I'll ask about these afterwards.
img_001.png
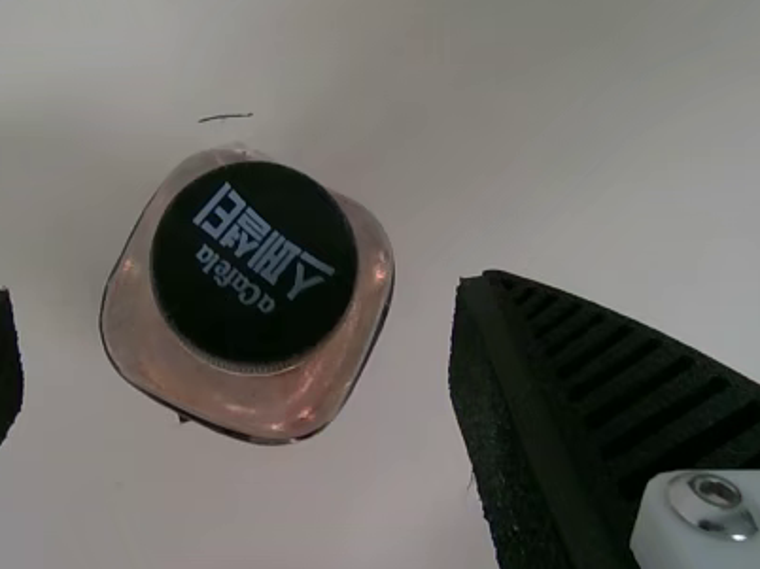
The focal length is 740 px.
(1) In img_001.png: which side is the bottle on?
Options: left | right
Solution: left
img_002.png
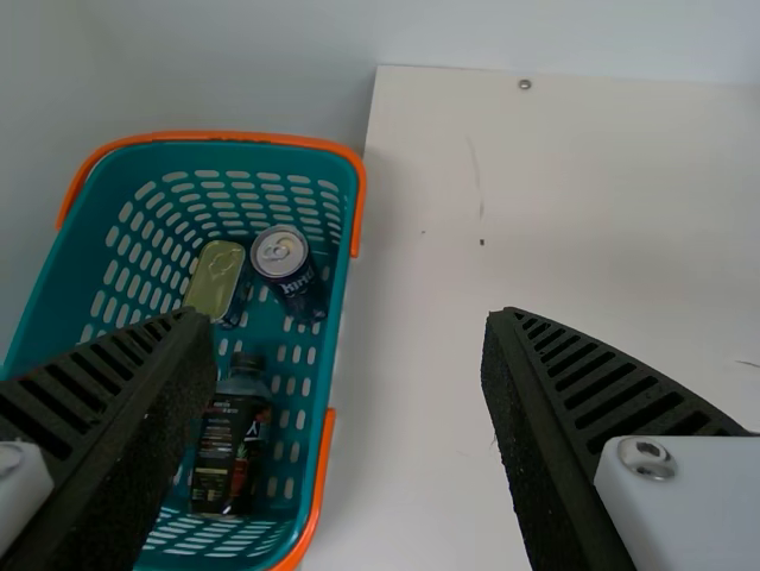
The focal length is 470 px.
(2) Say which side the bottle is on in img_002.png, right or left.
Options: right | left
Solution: left
